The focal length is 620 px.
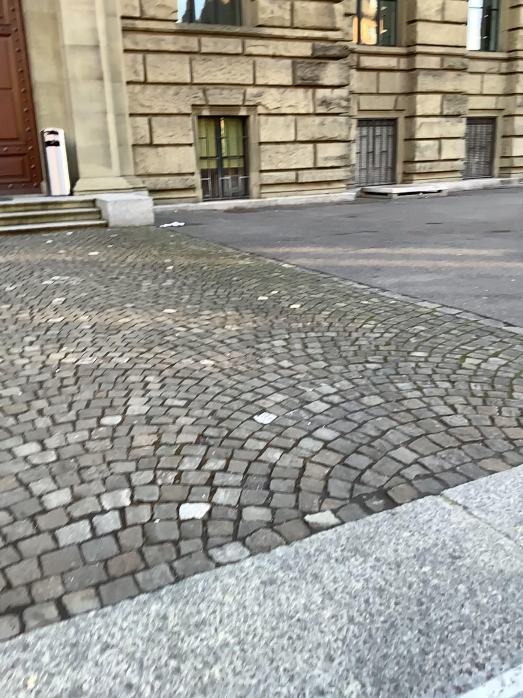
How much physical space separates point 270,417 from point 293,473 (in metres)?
0.46

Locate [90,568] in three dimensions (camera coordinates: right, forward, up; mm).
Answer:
(-468, 1718, -599)

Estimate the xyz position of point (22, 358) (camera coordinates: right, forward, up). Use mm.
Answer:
(-1290, 3370, -52)

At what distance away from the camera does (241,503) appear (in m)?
2.01

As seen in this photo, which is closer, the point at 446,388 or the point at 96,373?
the point at 446,388

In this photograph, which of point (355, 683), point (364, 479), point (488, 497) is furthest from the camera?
point (364, 479)

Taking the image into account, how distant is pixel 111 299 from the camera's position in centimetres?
455

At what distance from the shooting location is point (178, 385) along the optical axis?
2.97 metres

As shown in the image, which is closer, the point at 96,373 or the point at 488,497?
the point at 488,497

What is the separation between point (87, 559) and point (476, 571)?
1055 millimetres

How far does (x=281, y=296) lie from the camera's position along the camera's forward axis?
4557 mm

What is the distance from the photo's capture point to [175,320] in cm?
403

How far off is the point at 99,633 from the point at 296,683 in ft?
1.59

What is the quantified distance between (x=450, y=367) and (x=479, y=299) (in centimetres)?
141

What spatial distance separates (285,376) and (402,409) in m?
0.64

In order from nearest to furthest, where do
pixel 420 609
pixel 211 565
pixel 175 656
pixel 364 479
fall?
pixel 175 656 < pixel 420 609 < pixel 211 565 < pixel 364 479

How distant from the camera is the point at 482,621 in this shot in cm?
147

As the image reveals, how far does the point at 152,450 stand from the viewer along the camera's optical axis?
236 centimetres

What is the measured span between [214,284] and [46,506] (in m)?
3.10

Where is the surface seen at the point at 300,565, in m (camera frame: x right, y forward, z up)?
(0.10, 1.70, -0.58)

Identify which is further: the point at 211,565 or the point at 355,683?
the point at 211,565

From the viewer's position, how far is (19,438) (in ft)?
8.13

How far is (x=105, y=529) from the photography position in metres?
1.88
